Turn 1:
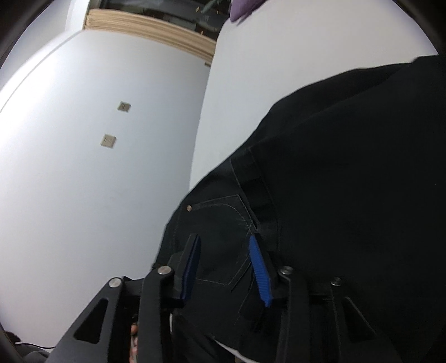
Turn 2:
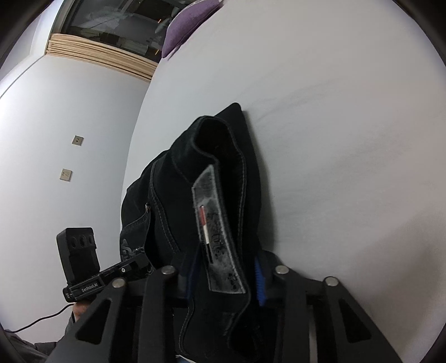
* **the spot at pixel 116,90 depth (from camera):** 131 centimeters
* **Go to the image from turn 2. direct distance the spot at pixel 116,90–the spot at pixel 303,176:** 205 centimeters
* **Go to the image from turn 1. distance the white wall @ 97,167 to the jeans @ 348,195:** 121 centimeters
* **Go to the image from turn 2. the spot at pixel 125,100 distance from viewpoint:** 138 centimeters
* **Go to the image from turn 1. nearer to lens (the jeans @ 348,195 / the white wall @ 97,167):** the jeans
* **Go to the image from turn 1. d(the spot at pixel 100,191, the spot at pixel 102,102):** 70 centimeters
